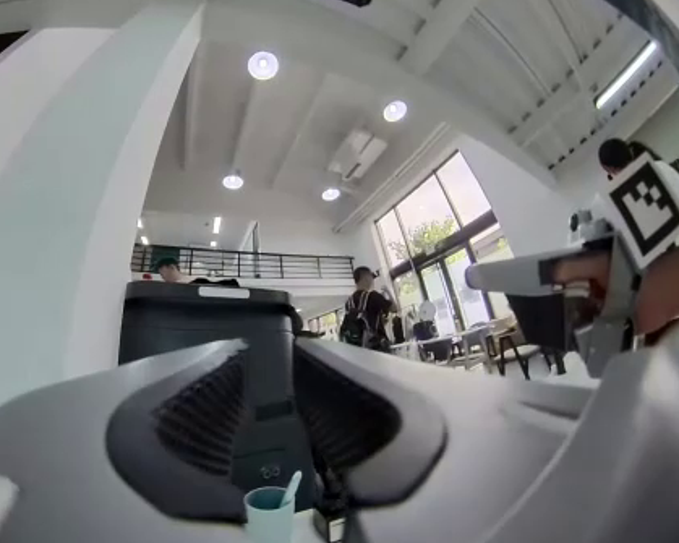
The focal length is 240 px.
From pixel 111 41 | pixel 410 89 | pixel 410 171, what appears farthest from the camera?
pixel 410 171

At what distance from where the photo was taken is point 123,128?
26.5 centimetres

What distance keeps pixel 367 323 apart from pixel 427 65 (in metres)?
2.053

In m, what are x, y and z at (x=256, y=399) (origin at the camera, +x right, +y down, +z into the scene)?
(-0.188, 0.327, 0.571)

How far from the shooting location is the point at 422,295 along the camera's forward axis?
6.198 m

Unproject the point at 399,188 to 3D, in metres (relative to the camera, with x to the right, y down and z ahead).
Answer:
(1.667, -2.149, 6.436)

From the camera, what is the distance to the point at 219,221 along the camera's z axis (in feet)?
21.327

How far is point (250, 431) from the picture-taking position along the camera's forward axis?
529mm

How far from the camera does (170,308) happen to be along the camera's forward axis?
50.1 centimetres

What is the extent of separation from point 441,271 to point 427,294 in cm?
68.5

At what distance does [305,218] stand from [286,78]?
13.397 feet

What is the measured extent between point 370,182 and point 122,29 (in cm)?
673.5

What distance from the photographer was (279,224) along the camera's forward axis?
6.880 meters

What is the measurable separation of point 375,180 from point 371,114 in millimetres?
1821

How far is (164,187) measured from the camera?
523.9cm

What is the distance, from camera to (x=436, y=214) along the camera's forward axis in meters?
5.866

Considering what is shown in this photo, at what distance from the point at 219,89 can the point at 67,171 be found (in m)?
5.526

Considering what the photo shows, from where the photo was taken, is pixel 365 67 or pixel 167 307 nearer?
pixel 167 307

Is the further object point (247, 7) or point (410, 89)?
point (410, 89)

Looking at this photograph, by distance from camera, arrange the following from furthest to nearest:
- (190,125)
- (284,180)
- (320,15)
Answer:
(284,180) > (190,125) > (320,15)

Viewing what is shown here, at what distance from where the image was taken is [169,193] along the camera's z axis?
17.471 ft

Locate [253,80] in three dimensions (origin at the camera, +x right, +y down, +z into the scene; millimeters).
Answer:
(-1582, -3910, 3828)

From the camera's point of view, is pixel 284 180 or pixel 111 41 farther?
pixel 284 180
